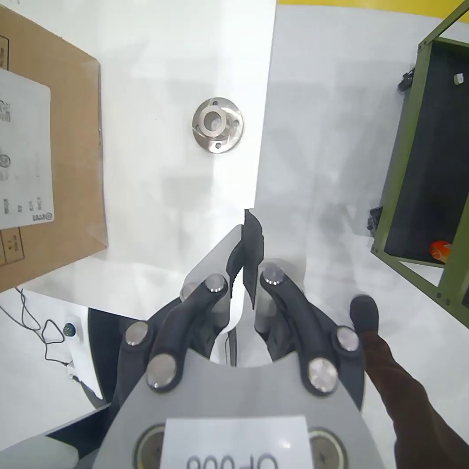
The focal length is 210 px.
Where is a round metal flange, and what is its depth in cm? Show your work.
Position in the image: (218, 125)
Opposite edges: (203, 147), (232, 102)
Apparent size = sqrt((232 - 203)^2 + (147 - 102)^2) = 54 px
True size ≈ 5.5 cm
Distance from the camera = focal length * true size / apparent size = 210 * 5.5 / 54 = 21.4 cm
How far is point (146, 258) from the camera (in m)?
0.285
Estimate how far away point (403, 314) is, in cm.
83.9
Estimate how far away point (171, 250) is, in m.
0.275
